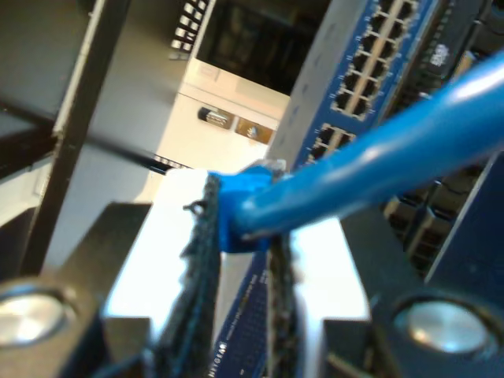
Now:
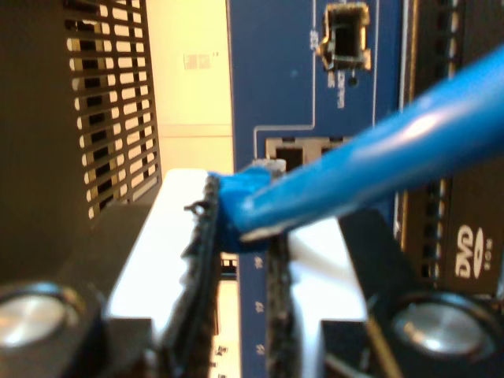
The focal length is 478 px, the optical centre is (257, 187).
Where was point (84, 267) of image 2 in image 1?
on the gripper
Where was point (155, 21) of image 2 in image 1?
out of view
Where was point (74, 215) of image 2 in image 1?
[167, 38]
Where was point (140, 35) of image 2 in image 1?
out of view
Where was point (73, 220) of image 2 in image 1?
[166, 41]
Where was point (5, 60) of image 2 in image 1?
out of view
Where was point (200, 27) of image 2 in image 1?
out of view
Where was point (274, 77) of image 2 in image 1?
out of view
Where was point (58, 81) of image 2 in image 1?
out of view
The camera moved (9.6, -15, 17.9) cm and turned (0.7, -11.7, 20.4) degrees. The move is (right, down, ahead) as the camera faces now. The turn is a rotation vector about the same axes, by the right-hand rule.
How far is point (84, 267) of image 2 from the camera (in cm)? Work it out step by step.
Match in image 1: it moves with the camera, so can't triangulate
Estimated depth ≈ 7.5 cm
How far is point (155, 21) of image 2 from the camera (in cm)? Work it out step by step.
Match in image 1: out of view, so can't triangulate
Estimated depth ≈ 287.7 cm
